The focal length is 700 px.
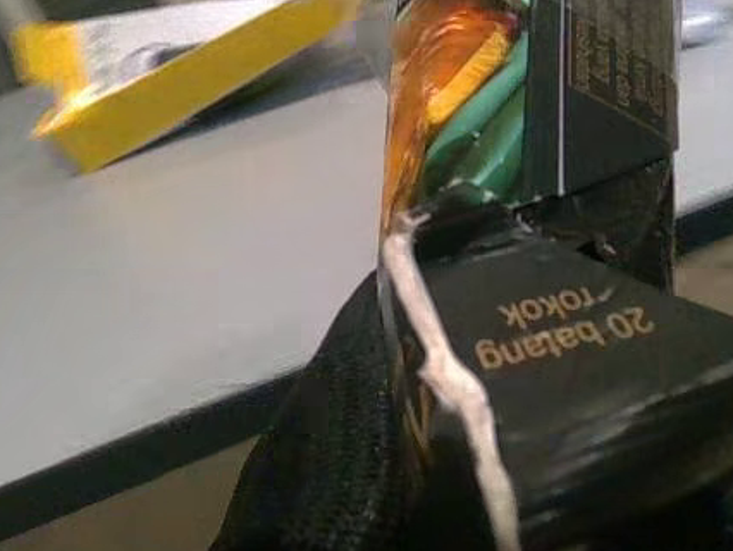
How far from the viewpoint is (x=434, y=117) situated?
7.6cm

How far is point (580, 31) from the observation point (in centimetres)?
8.2

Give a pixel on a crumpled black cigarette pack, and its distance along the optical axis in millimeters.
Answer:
(551, 191), 71 millimeters

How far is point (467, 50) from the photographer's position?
81 millimetres

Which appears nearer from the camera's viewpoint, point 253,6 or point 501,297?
point 501,297

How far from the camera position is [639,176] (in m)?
0.08

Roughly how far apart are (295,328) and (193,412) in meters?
0.03

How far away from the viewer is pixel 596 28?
0.272 ft

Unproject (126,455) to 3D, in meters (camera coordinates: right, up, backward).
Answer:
(-0.061, -0.046, -0.191)

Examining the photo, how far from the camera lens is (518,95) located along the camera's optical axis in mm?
75

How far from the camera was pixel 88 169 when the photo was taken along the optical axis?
0.39 metres

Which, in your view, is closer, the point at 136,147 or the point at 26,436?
the point at 26,436

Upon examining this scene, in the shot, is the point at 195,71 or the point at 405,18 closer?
the point at 405,18

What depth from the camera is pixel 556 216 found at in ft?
0.23

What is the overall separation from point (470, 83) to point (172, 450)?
14.7 cm

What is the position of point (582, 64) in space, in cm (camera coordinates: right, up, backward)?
(2.5, 2.5, -7.9)

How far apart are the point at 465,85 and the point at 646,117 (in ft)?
0.07
